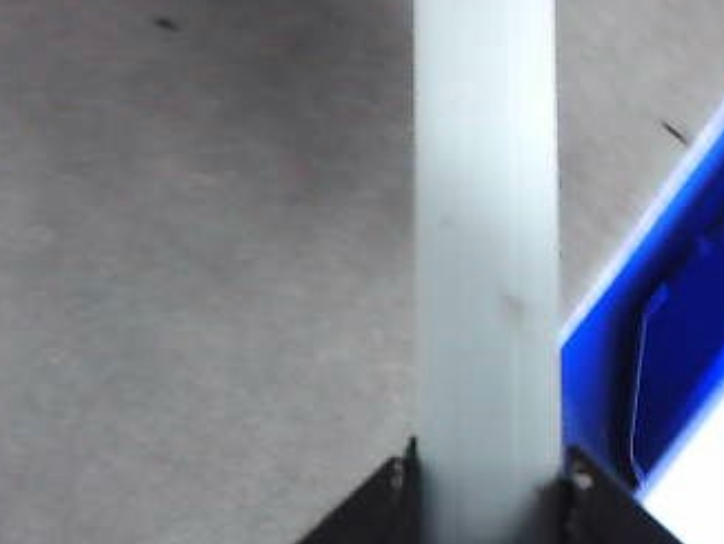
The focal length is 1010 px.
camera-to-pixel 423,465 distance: 5 inches
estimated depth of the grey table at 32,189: 13 inches
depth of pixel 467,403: 5 inches
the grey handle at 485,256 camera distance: 5 inches
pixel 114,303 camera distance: 13 inches
